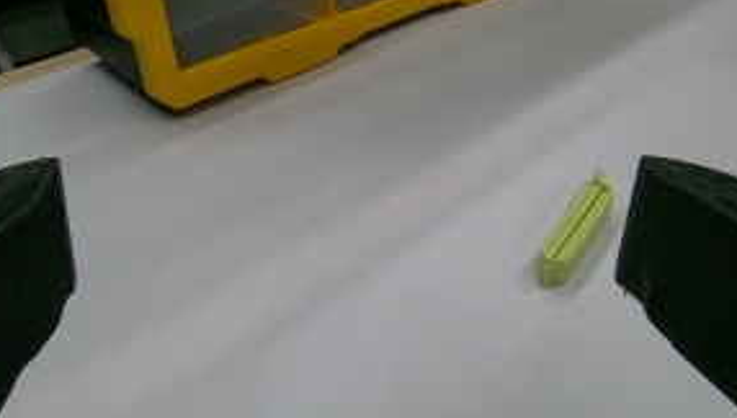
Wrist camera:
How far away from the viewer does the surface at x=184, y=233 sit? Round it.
Around 23 centimetres.

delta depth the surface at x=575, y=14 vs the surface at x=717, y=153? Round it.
Roughly 16 centimetres farther from the camera.

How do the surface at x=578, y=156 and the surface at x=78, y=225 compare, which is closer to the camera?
The surface at x=78, y=225 sits closer.

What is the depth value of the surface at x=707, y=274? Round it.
Depth: 8 centimetres.

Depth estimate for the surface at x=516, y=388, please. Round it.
That's 17 centimetres.

